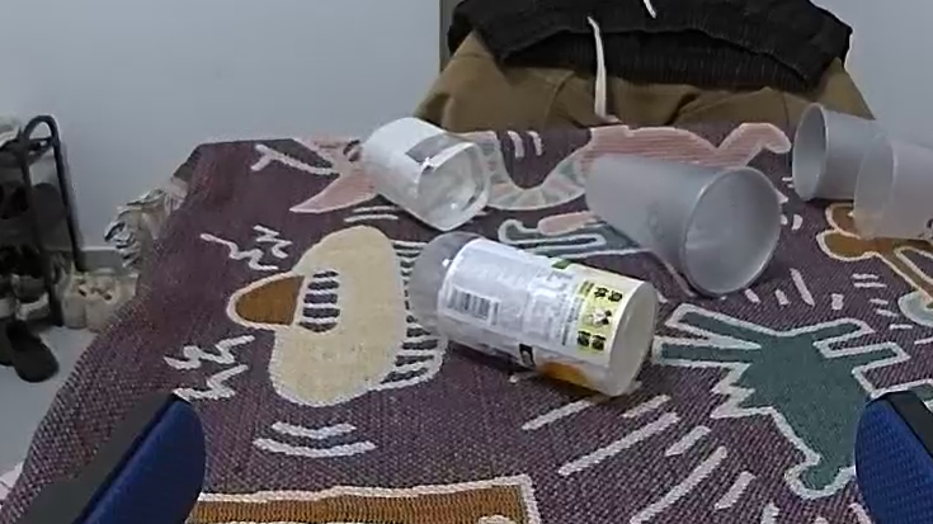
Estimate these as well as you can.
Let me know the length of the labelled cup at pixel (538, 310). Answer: About 13 cm.
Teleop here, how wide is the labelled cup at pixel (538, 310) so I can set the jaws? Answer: About 6 cm.
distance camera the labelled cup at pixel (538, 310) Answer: About 39 cm.
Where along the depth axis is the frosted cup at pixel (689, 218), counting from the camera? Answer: About 48 cm.
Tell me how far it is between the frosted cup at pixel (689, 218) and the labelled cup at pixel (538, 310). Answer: About 14 cm.
